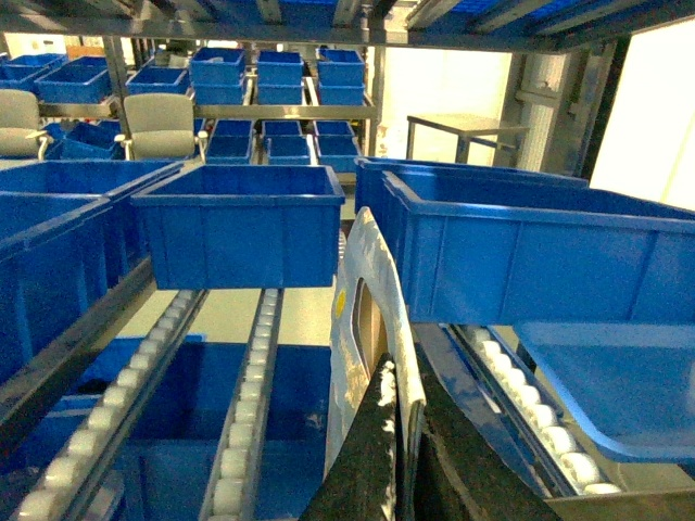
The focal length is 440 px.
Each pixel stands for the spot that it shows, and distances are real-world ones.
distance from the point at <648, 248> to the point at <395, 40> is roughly 0.689 meters
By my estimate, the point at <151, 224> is 0.708 meters from the camera.
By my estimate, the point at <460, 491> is 0.063 meters from the camera.
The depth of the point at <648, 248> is 0.575 meters.
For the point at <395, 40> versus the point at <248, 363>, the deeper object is the point at <395, 40>.
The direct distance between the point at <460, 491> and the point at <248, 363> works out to 0.531 meters.
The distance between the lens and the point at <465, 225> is 0.541 meters.
